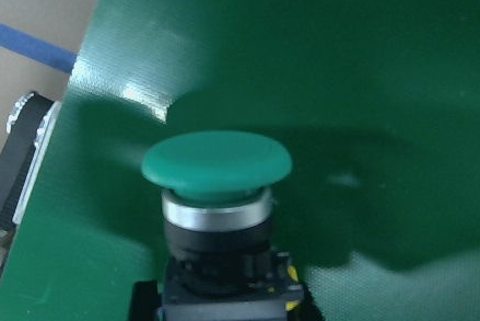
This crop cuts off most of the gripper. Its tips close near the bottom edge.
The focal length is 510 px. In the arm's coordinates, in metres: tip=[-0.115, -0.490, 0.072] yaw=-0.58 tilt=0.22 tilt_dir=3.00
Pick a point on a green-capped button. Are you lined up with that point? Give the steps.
Green-capped button: pixel (218, 165)
Going straight down, the gripper lands at: (218, 312)
Gap right in the picture ≈ 0.003 m
Gap up in the picture ≈ 0.054 m
Picture right, in the arm's axes = (cos(yaw), sin(yaw)) = (cos(-0.58), sin(-0.58)) = (0.836, -0.548)
Picture up, in the arm's axes = (-sin(yaw), cos(yaw)) = (0.548, 0.836)
Move = gap right * picture right + gap up * picture up = 0.003 * (0.836, -0.548) + 0.054 * (0.548, 0.836) = (0.032, 0.043) m
New position = tip + move = (-0.115, -0.490) + (0.032, 0.043) = (-0.083, -0.447) m
Length of the move = sqrt(0.032^2 + 0.043^2) = 0.054 m
Lined up (within 0.02 m)? 0.054 >= 0.02, so no
